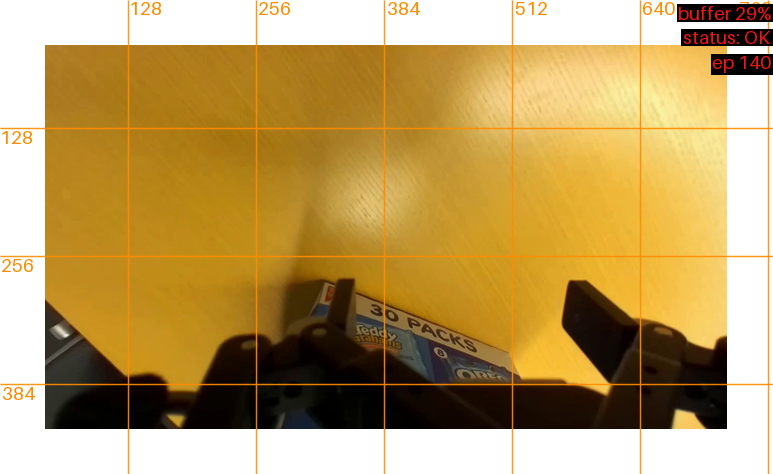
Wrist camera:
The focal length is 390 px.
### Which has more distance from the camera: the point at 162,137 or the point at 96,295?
The point at 96,295.

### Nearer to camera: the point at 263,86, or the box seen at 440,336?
The point at 263,86.

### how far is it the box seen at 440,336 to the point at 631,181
0.244 metres.

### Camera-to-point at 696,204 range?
0.384 metres.

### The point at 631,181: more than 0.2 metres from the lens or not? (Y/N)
Y.

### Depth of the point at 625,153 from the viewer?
0.365 metres.

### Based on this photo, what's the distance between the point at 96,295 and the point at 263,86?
0.314 metres.

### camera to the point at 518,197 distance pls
0.386 metres.

